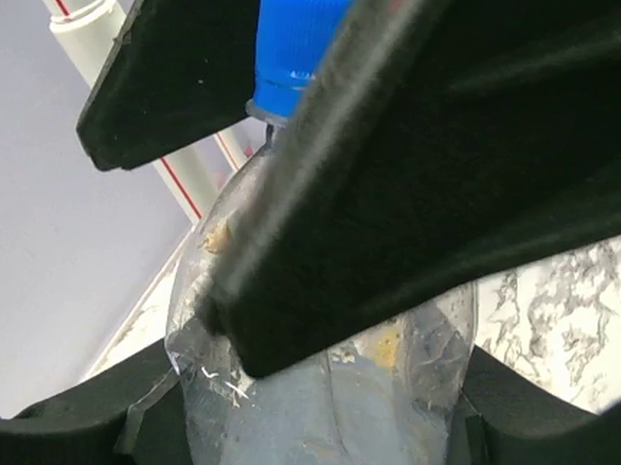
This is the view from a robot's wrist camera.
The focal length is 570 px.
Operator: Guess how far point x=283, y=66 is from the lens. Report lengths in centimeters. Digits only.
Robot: 8
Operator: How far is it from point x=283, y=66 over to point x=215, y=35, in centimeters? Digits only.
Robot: 6
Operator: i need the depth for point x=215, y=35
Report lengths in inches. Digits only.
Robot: 5
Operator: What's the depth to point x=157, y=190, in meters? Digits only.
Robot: 0.89
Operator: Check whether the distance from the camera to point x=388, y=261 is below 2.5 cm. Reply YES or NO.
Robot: NO.
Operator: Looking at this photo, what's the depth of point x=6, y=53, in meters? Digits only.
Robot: 0.67
